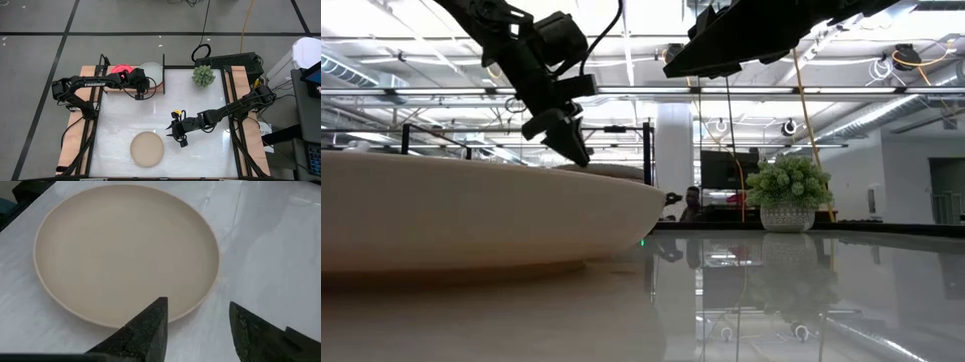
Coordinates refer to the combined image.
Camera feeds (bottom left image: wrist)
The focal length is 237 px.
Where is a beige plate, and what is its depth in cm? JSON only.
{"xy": [127, 253], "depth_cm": 27.5}
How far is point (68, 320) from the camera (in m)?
0.22
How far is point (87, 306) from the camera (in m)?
0.23
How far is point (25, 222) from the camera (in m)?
0.28
